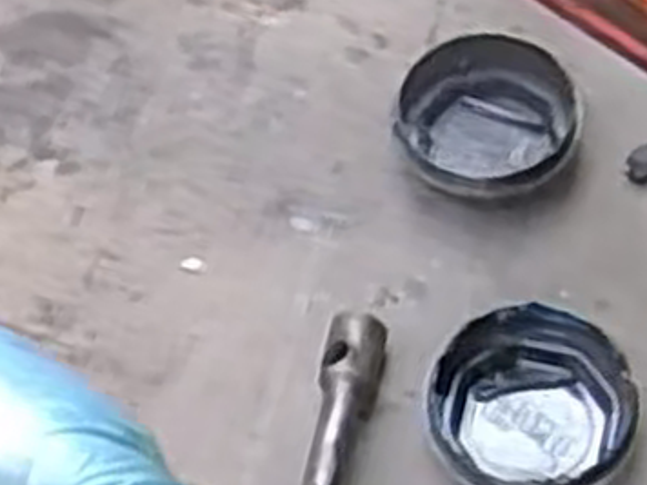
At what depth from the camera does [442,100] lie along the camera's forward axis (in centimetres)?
129.4

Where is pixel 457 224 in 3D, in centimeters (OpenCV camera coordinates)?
(11.7, -1.6, 125.3)

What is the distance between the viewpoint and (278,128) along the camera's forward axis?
1343mm

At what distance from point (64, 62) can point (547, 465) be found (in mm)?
609

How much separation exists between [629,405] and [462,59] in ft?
1.170

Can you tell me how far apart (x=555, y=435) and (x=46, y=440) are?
0.924m

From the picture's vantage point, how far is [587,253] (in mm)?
1218

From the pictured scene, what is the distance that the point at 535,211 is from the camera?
1.236 meters

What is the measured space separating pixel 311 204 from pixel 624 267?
28.3cm

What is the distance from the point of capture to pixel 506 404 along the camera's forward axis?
116.4cm

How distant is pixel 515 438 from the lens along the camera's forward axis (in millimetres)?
1156

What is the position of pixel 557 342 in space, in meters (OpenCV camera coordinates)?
(0.188, 0.080, 1.152)

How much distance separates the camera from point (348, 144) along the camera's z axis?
1.313m

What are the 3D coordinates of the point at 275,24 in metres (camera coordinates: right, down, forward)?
(-0.047, -0.215, 1.412)

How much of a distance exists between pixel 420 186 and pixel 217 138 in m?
0.204

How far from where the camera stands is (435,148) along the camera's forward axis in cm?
129.6

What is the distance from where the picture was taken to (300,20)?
4.615 feet
